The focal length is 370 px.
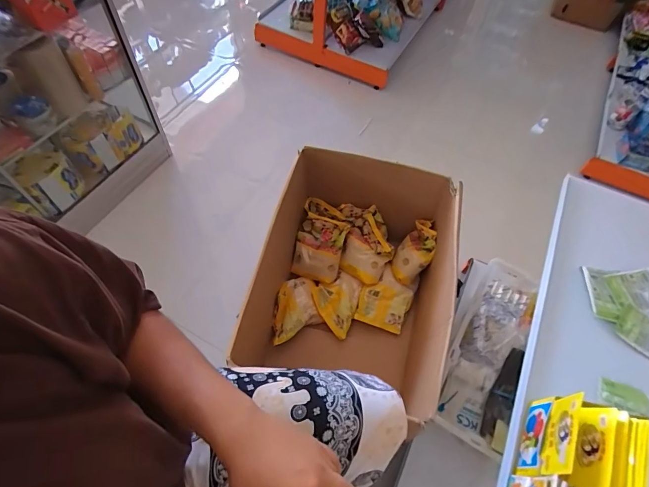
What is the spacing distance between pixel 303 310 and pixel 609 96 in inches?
69.26

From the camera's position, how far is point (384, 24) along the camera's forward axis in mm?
1779

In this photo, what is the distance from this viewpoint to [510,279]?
1.01 metres

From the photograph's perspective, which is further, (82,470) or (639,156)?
(639,156)

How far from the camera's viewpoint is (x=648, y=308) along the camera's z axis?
666 mm

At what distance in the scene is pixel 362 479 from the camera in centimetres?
52.4

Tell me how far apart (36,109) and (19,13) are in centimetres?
24.8

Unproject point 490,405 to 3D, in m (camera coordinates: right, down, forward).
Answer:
(0.369, 0.359, 0.821)

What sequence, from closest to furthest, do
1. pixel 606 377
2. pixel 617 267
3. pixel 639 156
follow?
pixel 606 377 → pixel 617 267 → pixel 639 156

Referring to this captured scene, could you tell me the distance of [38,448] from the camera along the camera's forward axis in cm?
20.3

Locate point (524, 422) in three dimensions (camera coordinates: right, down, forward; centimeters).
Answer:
(29.8, 26.7, 55.4)

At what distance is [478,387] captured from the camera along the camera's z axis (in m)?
0.86

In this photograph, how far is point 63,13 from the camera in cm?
97.7

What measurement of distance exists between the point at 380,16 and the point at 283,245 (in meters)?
1.34

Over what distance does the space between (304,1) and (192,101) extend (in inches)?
40.89

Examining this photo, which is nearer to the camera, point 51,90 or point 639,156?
point 51,90

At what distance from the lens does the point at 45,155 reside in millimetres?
1179

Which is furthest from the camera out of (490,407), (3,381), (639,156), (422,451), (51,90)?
(639,156)

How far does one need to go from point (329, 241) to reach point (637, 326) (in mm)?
712

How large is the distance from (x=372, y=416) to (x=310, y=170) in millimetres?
694

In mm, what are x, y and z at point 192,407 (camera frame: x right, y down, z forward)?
(-122, 150, 335)

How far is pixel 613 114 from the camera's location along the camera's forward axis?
5.265ft

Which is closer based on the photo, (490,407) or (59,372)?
(59,372)
